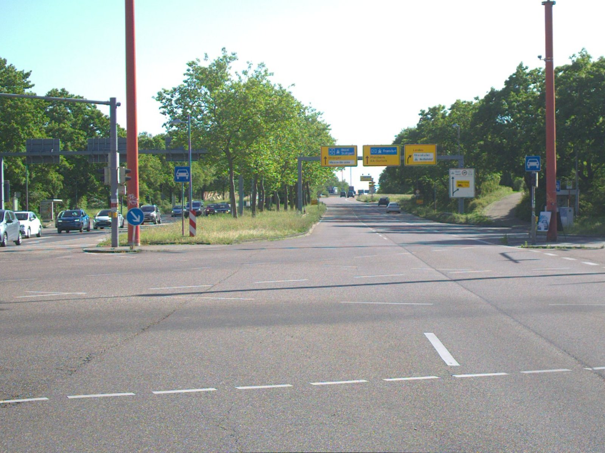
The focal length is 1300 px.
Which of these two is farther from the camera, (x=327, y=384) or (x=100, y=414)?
(x=327, y=384)

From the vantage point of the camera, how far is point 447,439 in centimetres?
872

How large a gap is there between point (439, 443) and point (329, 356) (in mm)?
4722

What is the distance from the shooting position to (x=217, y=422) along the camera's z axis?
30.8 ft

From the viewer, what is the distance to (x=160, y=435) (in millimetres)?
8986

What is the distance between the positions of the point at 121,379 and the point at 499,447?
435cm

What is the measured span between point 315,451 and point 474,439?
1.16 meters

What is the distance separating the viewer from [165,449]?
331 inches

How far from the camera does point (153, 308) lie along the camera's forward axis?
18938mm

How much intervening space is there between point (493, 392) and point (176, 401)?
8.80 ft

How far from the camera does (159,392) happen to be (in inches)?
430

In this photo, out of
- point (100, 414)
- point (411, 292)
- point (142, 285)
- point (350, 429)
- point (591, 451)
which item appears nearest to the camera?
point (591, 451)

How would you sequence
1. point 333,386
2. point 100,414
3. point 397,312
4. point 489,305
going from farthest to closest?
point 489,305 > point 397,312 > point 333,386 > point 100,414

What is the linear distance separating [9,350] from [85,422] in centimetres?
465

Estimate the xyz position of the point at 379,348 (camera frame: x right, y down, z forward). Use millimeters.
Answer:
(827, 1314, 14004)

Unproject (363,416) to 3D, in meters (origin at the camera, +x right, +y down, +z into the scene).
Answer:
(0.46, 1.41, 9.67)

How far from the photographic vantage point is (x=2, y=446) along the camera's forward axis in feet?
27.8

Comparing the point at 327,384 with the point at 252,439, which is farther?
the point at 327,384

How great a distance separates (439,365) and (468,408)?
2478mm

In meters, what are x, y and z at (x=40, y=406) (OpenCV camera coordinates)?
(-2.10, 1.43, 10.40)

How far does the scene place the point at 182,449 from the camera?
8306 millimetres

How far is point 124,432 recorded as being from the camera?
9066mm

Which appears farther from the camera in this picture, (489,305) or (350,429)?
(489,305)
